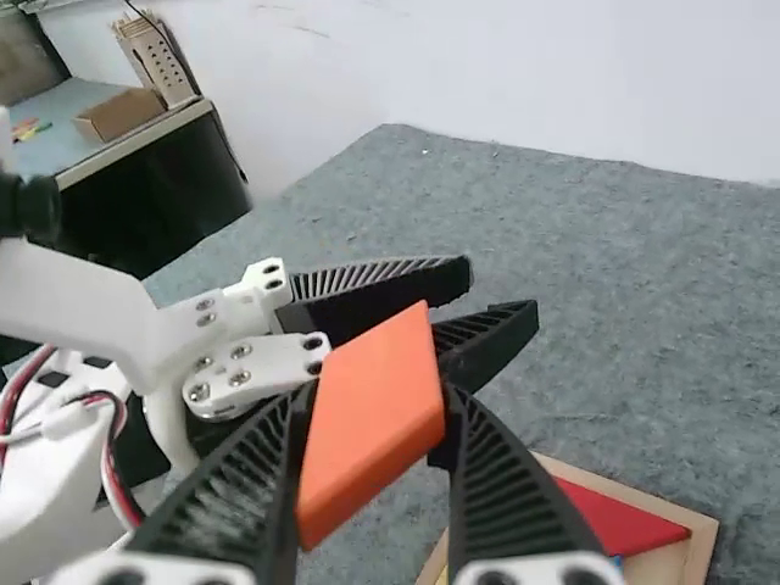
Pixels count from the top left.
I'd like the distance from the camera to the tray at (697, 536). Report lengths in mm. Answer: Around 292 mm.
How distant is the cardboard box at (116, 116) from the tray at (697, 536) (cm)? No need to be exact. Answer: roughly 144 cm
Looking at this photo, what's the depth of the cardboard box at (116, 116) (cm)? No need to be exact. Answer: Close to 132 cm.
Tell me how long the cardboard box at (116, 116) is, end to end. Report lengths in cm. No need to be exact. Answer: Roughly 20 cm at its longest.
